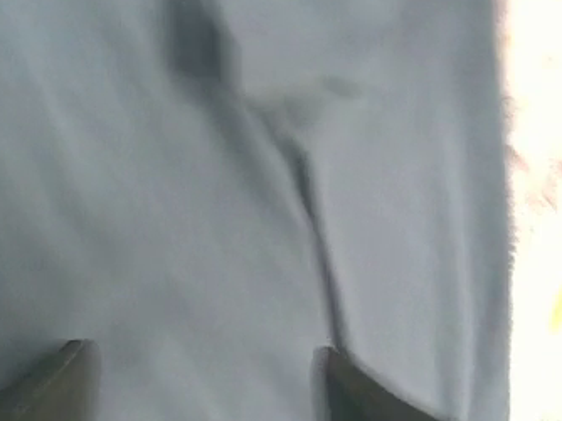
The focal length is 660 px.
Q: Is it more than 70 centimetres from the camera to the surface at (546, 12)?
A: no
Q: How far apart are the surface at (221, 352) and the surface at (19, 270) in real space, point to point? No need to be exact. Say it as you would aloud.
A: eight centimetres
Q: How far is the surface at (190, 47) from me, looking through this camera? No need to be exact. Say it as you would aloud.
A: seventeen centimetres
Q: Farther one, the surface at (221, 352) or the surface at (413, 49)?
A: the surface at (413, 49)
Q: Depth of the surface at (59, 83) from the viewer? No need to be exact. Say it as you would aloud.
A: fifteen centimetres
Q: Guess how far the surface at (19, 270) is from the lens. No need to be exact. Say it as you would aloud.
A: fifteen centimetres
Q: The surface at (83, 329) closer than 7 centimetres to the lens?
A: no
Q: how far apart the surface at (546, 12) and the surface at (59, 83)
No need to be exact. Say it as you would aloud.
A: twenty-five centimetres
